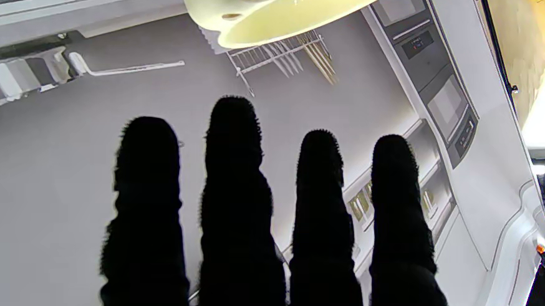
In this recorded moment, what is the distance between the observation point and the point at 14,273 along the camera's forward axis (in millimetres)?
362

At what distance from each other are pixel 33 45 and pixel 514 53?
8.225ft

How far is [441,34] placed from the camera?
1013 mm

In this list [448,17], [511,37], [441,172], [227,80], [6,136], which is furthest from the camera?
[511,37]

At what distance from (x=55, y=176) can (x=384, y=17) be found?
0.765 m

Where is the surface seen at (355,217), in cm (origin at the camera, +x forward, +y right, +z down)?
(61.1, 14.9, 11.4)

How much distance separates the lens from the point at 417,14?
939mm

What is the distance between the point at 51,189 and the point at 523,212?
130.1 cm

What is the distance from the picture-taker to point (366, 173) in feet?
2.145

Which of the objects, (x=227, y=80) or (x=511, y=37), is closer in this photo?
(x=227, y=80)

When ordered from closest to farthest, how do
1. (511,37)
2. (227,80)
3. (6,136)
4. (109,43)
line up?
(6,136) → (109,43) → (227,80) → (511,37)

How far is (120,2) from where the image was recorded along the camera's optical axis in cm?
45.0

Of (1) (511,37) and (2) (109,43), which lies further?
(1) (511,37)

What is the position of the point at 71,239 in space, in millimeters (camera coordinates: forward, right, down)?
(388, -214, 91)

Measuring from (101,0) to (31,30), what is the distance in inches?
3.49

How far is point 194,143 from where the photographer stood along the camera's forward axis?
0.466 meters

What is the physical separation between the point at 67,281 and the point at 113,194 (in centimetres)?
9.6

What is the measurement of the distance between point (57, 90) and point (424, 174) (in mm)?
734

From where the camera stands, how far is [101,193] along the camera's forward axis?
40.8 cm

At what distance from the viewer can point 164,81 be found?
1.510 ft

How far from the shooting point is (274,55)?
56.1cm

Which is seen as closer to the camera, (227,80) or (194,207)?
(194,207)

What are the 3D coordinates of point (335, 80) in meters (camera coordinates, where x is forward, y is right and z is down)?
(0.650, 0.124, -0.144)
